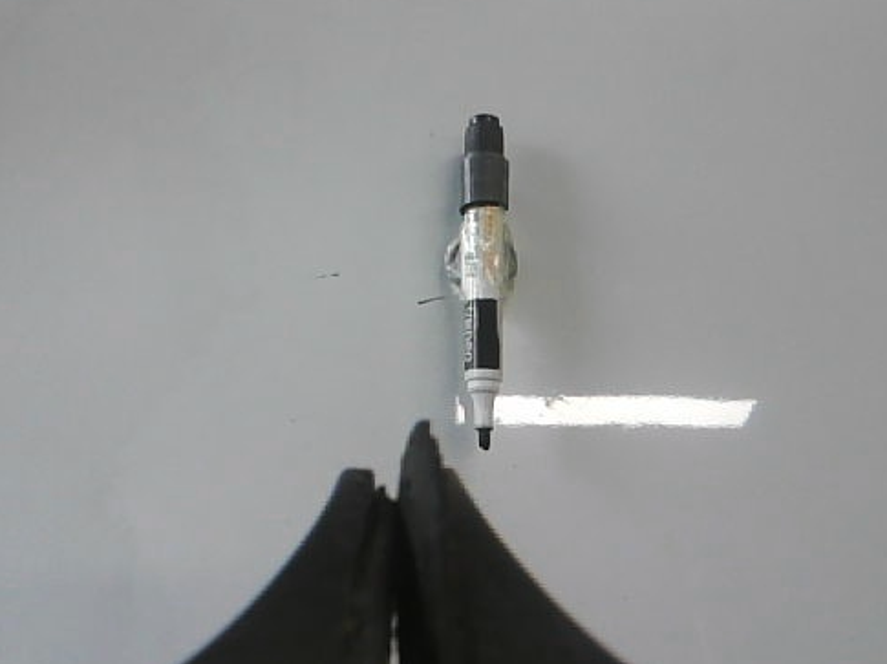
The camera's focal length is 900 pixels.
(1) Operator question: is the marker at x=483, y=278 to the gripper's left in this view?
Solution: No.
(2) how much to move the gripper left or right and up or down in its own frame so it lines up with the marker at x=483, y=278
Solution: Right by 3.5 centimeters, down by 3.2 centimeters.
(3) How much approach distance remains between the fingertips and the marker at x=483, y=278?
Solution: ~23.6 centimeters.
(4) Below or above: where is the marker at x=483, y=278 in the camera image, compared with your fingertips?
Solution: Above.
